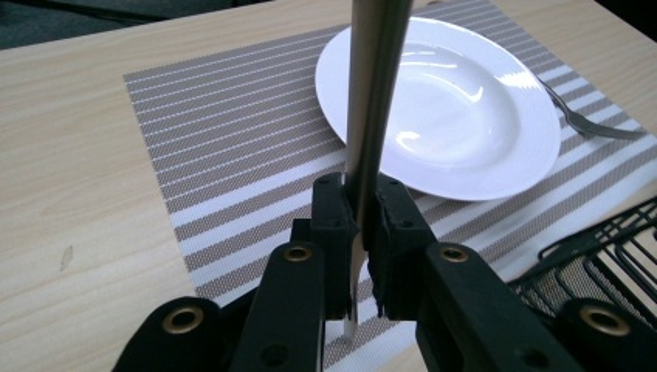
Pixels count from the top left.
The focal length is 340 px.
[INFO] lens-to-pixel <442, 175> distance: 0.244 m
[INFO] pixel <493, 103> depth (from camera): 0.312 m
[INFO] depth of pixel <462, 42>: 0.331 m
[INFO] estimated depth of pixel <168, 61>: 0.310 m
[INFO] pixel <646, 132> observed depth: 0.346 m
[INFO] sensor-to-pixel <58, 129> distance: 0.256 m
